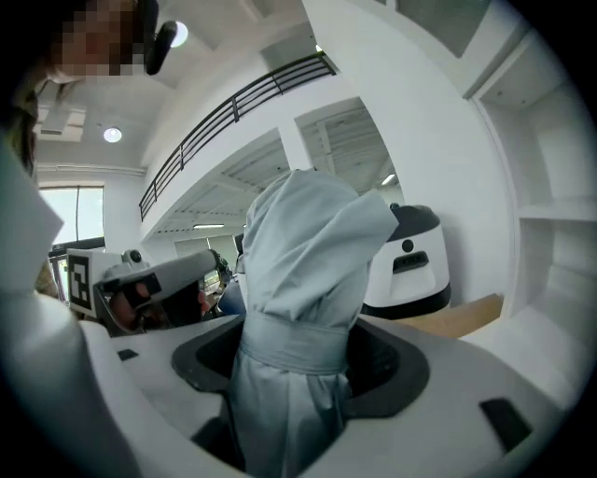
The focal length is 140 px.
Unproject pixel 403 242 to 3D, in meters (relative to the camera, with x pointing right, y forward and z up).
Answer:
(0.427, 0.495, 0.002)

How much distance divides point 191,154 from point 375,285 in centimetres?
345.0

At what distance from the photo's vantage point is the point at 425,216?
477 millimetres

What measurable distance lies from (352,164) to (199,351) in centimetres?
426.3

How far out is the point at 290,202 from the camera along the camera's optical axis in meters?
0.091

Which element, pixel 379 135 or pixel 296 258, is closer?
pixel 296 258

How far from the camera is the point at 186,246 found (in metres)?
4.616

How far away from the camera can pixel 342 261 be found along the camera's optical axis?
0.075m

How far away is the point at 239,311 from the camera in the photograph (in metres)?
1.141

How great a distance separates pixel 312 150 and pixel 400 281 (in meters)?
2.685

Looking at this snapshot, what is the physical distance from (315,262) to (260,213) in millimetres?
54

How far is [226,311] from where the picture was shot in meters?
1.189

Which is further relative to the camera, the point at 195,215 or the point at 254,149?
the point at 195,215

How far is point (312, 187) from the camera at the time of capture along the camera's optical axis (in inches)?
3.69

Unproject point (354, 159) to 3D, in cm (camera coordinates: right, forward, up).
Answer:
(142.2, 310.3, 210.8)

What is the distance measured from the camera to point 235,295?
1.176 metres

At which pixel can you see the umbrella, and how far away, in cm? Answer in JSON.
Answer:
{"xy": [303, 271], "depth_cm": 7.4}

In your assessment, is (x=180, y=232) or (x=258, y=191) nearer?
(x=258, y=191)
